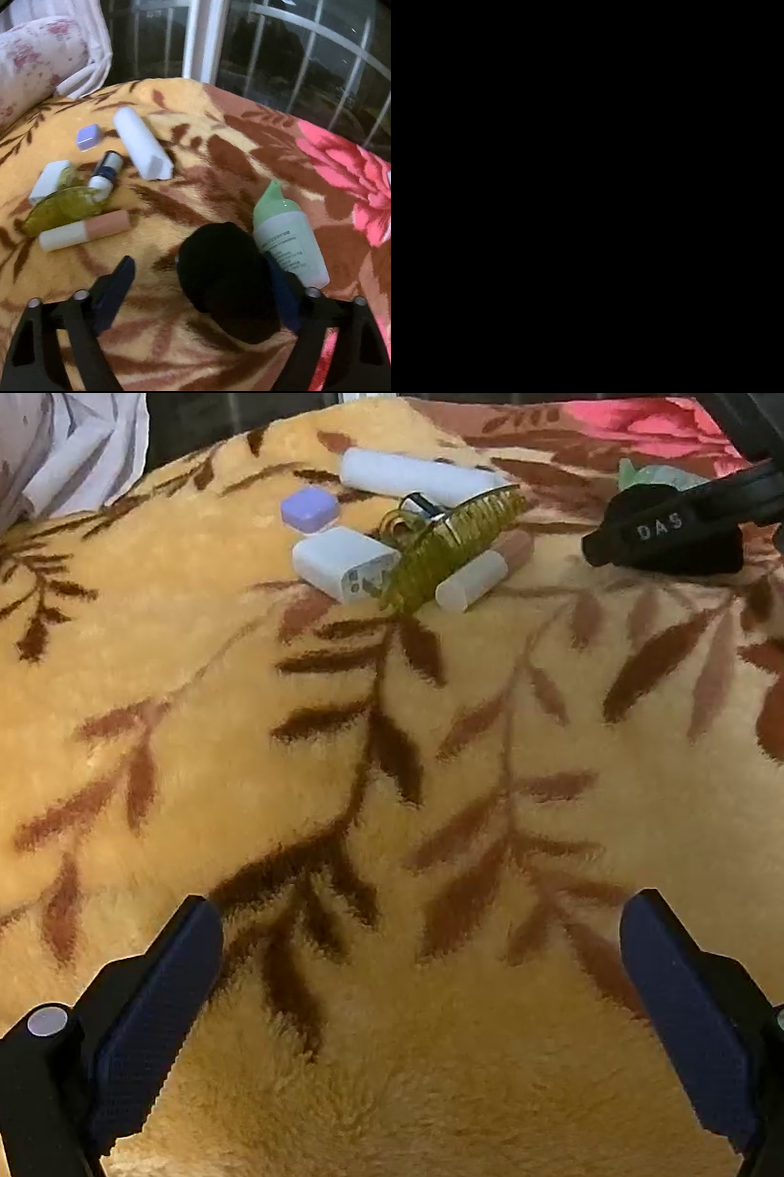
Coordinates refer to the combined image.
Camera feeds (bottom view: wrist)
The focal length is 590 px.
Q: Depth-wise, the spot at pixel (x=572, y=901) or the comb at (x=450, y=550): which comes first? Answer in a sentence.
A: The spot at pixel (x=572, y=901) is nearer.
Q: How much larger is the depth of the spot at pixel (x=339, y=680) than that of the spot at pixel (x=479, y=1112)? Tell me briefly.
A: Looks like 12.0 cm.
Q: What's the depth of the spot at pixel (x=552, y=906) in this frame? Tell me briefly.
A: Around 17.7 cm.
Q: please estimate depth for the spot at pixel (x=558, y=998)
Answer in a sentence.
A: It's roughly 15.0 cm from the lens.
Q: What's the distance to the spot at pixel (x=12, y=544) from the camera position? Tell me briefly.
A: Somewhere near 38.6 cm.
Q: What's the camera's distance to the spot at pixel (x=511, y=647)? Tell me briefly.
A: Maybe 25.6 cm.
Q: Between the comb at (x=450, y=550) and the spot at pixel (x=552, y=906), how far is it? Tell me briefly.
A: 19.0 cm
